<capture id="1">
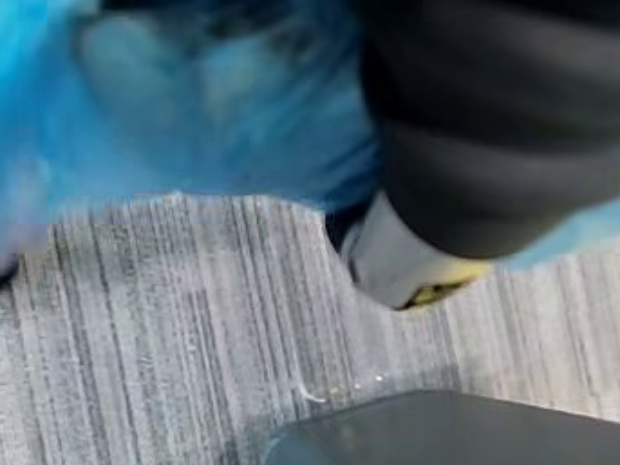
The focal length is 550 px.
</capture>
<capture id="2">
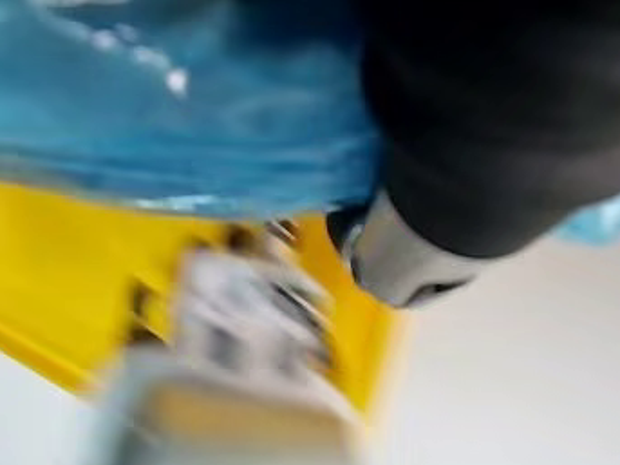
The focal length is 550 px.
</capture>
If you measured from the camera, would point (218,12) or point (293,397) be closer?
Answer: Point (218,12)
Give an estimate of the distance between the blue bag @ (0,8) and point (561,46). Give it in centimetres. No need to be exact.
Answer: Approx. 7 centimetres
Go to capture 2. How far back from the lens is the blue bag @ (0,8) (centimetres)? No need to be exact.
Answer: Approx. 8 centimetres
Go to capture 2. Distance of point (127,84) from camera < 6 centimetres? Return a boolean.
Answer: False
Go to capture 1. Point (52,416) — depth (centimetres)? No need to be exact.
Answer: Approx. 53 centimetres
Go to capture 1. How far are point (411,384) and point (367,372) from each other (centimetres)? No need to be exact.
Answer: Approx. 6 centimetres
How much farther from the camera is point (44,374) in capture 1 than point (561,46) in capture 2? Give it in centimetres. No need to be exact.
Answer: 47 centimetres
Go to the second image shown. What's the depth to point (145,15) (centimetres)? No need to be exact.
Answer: Approx. 8 centimetres
